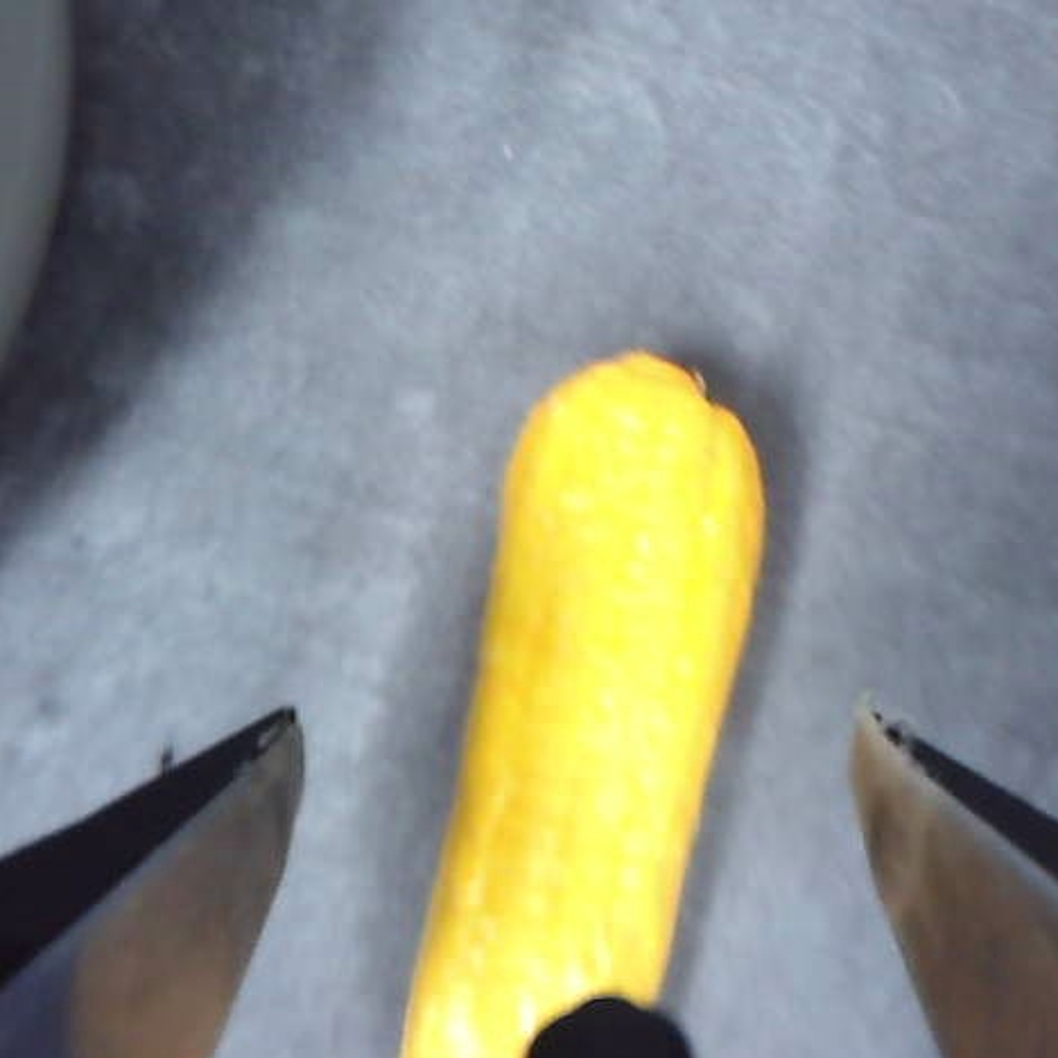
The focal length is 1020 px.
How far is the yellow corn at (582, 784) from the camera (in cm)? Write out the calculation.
True span ≈ 9.8 cm
Edge pixels: (537, 1030), (662, 361)
Apparent span = sqrt((662 - 537)^2 + (1030 - 361)^2) = 681 px
Depth = focal length * true span / apparent span = 1020 * 9.8 / 681 = 14.7 cm
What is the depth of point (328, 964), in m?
0.174
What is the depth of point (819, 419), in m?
0.183
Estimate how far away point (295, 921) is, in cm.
17.5
